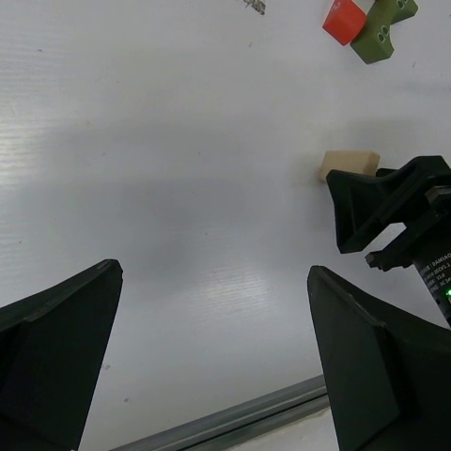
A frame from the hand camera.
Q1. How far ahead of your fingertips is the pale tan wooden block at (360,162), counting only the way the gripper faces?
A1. 17.7 cm more.

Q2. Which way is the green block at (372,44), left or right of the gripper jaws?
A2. My answer: right.

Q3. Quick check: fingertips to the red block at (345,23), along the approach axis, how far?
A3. Roughly 28.2 cm ahead of the tips.

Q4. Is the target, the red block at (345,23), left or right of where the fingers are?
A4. Pretty sure it's right.

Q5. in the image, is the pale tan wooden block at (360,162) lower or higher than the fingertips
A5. In the image, the pale tan wooden block at (360,162) appears higher than the fingertips.

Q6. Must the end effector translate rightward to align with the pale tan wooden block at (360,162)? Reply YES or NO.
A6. YES

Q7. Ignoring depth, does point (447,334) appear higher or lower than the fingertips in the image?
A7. Point (447,334) is lower in the image.

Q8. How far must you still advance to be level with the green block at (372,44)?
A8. 27.3 cm ahead.

